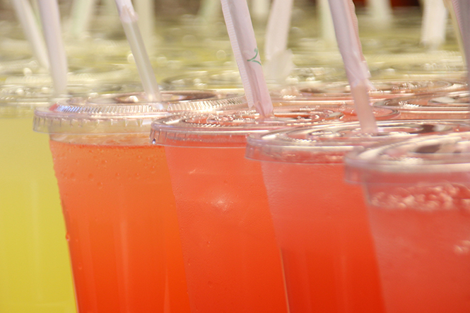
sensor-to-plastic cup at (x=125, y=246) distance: 656 millimetres.
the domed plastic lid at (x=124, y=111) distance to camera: 654 millimetres.
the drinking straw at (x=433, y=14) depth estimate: 913 millimetres.
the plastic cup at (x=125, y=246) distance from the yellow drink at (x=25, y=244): 82 millimetres.
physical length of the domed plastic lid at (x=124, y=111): 100 millimetres.
